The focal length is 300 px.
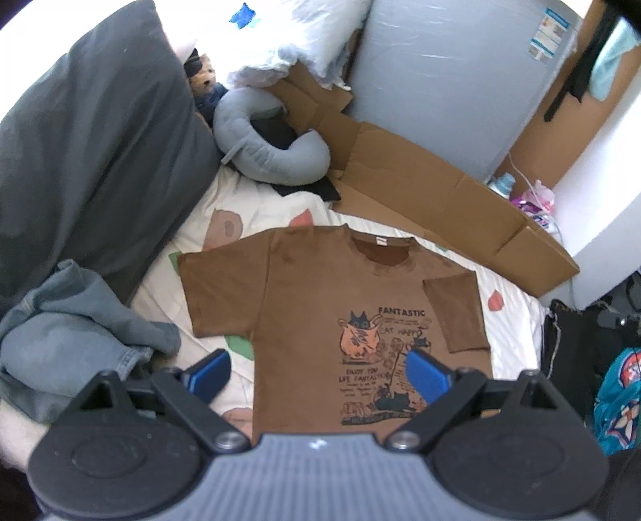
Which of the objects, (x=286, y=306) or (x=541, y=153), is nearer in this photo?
(x=286, y=306)

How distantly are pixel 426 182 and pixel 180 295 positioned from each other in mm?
663

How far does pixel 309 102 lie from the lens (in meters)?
0.639

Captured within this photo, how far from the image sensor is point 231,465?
4.8cm

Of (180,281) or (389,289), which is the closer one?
(180,281)

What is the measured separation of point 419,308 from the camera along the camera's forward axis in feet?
2.043

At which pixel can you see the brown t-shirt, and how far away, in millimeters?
(321, 305), 575 millimeters

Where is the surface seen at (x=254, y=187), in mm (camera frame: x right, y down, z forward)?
(-141, -206, 622)

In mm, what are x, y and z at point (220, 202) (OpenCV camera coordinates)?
(-207, -163, 584)

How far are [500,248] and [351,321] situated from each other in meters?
0.521

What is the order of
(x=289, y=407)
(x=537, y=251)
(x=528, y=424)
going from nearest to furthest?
(x=528, y=424) → (x=289, y=407) → (x=537, y=251)

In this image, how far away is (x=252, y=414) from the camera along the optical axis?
1.472ft

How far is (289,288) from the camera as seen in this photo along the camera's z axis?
57.1 centimetres

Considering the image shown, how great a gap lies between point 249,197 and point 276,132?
179 millimetres

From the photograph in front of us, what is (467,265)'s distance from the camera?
73.4cm

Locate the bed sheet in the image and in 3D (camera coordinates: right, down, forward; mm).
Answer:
(517, 333), at (542, 145, 658)

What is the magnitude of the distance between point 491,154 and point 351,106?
0.390 m

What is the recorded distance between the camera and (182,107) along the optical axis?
1.392 ft

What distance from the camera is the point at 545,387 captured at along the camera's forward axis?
7.1 cm
